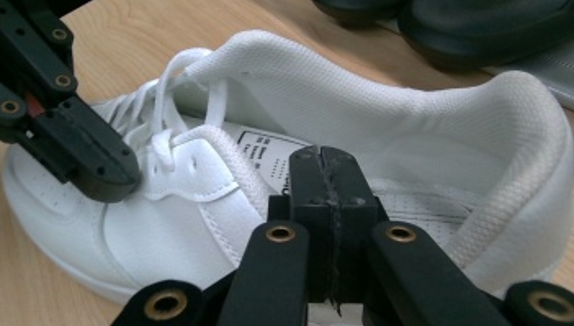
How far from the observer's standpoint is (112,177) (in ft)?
0.43

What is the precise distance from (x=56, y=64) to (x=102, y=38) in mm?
270

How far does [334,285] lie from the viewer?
0.08 meters

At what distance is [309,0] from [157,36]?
0.501 feet

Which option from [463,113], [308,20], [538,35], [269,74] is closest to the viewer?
[463,113]

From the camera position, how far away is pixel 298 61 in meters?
0.12

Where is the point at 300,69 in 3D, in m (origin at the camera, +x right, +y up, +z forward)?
(0.005, 0.032, 0.122)

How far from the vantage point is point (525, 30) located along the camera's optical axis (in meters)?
0.19

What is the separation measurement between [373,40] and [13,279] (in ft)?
0.96

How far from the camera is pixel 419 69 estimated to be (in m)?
0.24

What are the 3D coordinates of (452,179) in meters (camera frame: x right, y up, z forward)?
(0.067, -0.007, 0.144)

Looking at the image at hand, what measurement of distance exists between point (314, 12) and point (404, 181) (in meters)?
0.21

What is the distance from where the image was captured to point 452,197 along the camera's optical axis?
14.7cm

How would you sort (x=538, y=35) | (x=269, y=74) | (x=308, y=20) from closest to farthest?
1. (x=269, y=74)
2. (x=538, y=35)
3. (x=308, y=20)

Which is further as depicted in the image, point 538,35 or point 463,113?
point 538,35

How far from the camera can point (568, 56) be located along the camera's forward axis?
21.3 centimetres

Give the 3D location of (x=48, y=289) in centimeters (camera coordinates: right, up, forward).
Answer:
(-14.0, -7.4, 20.9)

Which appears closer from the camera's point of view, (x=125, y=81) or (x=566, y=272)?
(x=566, y=272)

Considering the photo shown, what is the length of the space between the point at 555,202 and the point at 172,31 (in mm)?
346

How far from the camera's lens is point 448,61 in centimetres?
20.9

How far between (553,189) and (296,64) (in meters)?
0.08

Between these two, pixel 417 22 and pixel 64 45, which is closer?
pixel 64 45

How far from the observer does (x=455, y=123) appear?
0.375 feet
